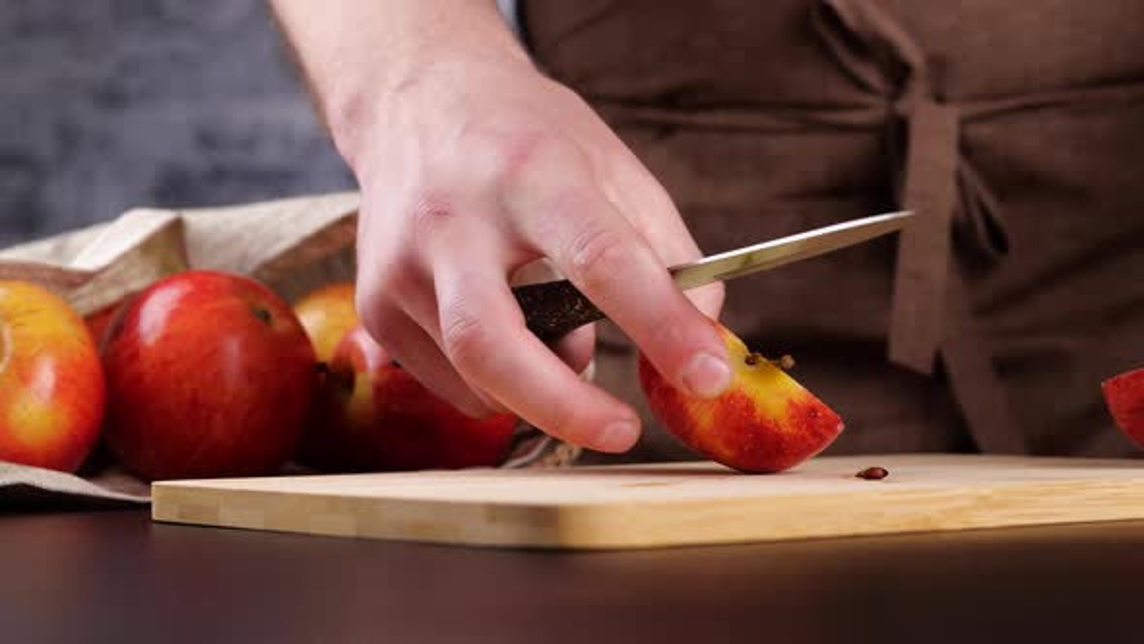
Operator: Roughly how long would you say the apple slice located at [745, 414] is in centimetres? Digits only.
Robot: 7.1
Operator: Let me know the length of the apple located at [392, 419]. Answer in centimetres. Digits only.
Robot: 8.2
Operator: what is distance between the apple located at [392, 419] and the apple slice located at [745, 414]
Answer in centimetres. Digits only.
Robot: 21.1
Operator: In this image, which is closer: the knife handle or the apple located at [392, 419]?
Robot: knife handle
